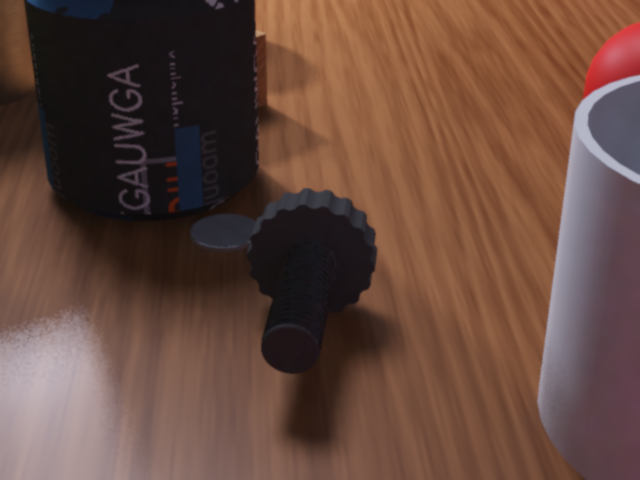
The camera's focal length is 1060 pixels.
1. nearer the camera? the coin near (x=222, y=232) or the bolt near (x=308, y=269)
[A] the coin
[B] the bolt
[B] the bolt
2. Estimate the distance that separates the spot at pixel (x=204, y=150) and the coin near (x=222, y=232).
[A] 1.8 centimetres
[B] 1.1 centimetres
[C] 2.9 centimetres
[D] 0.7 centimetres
[C] 2.9 centimetres
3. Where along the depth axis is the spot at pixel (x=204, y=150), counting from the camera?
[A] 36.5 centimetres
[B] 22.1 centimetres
[A] 36.5 centimetres
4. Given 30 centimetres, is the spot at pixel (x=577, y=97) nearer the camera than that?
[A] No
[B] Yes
[A] No
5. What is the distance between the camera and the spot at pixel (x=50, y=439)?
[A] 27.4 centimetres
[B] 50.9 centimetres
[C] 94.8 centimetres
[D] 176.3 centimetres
[A] 27.4 centimetres
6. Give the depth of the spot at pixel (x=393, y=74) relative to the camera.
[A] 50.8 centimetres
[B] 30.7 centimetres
[A] 50.8 centimetres
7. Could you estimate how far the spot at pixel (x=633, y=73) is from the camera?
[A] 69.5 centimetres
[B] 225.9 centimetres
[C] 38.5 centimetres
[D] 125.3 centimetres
[C] 38.5 centimetres
